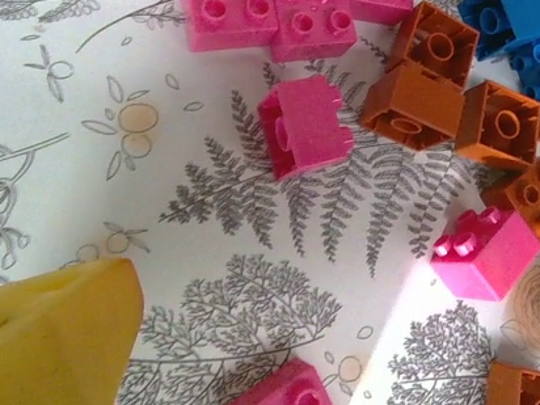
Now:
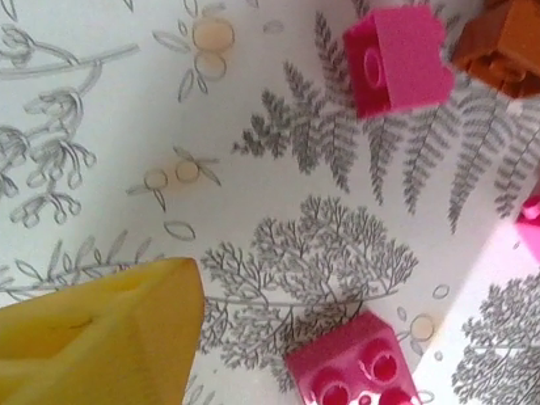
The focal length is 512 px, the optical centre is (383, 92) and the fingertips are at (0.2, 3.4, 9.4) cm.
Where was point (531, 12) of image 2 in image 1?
[418, 74]
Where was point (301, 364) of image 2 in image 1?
out of view
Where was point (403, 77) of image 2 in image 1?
[304, 142]
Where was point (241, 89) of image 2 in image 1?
[166, 164]
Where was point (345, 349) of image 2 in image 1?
[271, 392]
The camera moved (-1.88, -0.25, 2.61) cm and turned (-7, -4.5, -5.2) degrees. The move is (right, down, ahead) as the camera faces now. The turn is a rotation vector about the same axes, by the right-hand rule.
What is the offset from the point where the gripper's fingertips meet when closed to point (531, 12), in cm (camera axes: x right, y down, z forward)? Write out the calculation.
Same point in image 1: (418, 74)
Lens distortion: small
Corrected for the turn = (418, 74) rotated by (7, 4.5, 5.2) degrees = (464, 16)
Parallax in x = 464 - 531 = -67 px
Pixels from centre = 464 - 383 = 81 px
Depth = (focal length * move right - pixels from centre * move ahead) / parallax = (512 * (-1.88) - 81 * 2.61) / (-67) = (-962.56 - 211.41) / (-67) = -1173.97 / (-67) = 17.5 cm
Right of the camera = (x - centre x) * depth / focal length = (531 - 383) * 17.5 / 512 = 5.1 cm
Down from the camera = (y - centre y) * depth / focal length = (12 - 92) * 17.5 / 512 = -2.7 cm
From the fingertips = (right, down, depth) - fingertips = (5.1, -2.7, 17.5) - (0.2, 3.4, 9.4) = (4.9, -6.1, 8.1) cm
Between the fingers? no
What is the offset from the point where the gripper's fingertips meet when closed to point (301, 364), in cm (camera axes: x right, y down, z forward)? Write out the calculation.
Same point in image 1: out of view, so can't triangulate
Depth ~ 15.0 cm
Right of the camera = (x - centre x) * depth / focal length = (301 - 383) * 15.0 / 512 = -2.4 cm
Down from the camera = (y - centre y) * depth / focal length = (364 - 92) * 15.0 / 512 = 8.0 cm
From the fingertips = (right, down, depth) - fingertips = (-2.4, 8.0, 15.0) - (0.2, 3.4, 9.4) = (-2.6, 4.6, 5.6) cm
Between the fingers? no
